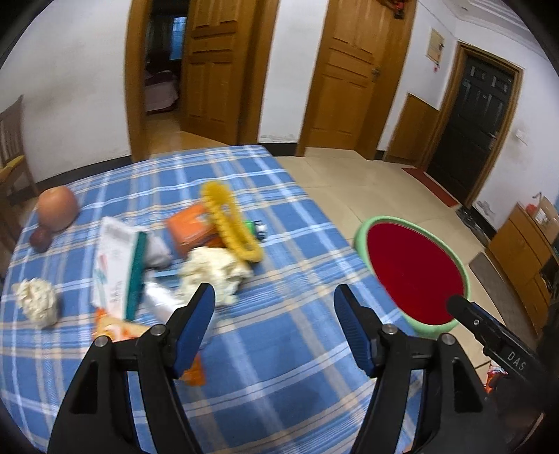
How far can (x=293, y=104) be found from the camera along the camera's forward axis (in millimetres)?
1447

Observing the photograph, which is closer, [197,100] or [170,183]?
[170,183]

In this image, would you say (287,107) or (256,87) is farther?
(287,107)

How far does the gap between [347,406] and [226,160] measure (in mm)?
420

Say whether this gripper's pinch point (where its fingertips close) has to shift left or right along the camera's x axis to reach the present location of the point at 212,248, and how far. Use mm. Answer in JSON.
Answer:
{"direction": "left", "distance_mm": 53}

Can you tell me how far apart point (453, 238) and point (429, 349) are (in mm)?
1888

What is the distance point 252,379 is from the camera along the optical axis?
0.480 feet

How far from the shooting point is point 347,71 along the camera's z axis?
1513mm

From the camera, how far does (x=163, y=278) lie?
0.186 metres

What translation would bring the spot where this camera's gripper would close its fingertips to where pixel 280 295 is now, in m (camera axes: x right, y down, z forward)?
(0.003, 0.030, 0.080)

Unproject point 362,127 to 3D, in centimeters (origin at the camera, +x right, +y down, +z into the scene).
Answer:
(93.7, -114.4, 204.6)

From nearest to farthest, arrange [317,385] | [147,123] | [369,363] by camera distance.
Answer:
[369,363] < [317,385] < [147,123]

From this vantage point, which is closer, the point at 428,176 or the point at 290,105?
the point at 290,105

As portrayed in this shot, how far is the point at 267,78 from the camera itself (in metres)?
1.228

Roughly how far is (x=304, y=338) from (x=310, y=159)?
1803 mm

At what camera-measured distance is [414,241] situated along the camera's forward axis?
385mm

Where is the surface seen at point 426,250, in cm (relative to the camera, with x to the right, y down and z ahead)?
(31.6, 4.0, 37.3)

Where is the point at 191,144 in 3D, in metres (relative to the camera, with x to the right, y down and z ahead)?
(-0.787, -0.791, 1.743)

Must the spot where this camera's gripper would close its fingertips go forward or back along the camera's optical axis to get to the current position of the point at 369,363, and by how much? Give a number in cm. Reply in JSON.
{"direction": "back", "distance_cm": 6.8}

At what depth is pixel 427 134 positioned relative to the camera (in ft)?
6.819

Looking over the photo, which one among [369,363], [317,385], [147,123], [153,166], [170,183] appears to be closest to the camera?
[369,363]

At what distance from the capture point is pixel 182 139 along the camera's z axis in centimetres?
181.7

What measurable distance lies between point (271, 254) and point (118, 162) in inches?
64.10

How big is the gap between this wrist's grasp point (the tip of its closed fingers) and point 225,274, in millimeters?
50

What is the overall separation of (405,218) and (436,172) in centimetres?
158.9

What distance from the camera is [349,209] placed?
4.440ft

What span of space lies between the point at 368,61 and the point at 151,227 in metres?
2.316
